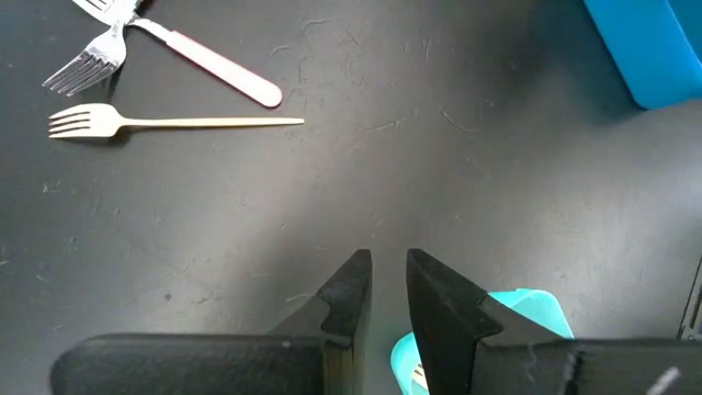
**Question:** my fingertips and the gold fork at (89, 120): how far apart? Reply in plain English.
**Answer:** About 25.9 centimetres straight-line.

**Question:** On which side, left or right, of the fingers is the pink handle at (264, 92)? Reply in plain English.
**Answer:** Left for the pink handle.

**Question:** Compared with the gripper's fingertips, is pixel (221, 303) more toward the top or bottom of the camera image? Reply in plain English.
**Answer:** Pixel (221, 303) is closer to the bottom edge than the gripper's fingertips.

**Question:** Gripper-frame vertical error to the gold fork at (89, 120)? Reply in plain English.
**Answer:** Move the gripper 2.4 centimetres up.

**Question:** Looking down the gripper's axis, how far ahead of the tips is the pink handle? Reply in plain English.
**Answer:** Roughly 20.7 centimetres.

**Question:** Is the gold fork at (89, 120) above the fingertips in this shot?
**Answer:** Yes.

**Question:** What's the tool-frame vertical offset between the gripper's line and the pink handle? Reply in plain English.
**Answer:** The pink handle is 4.0 centimetres up.

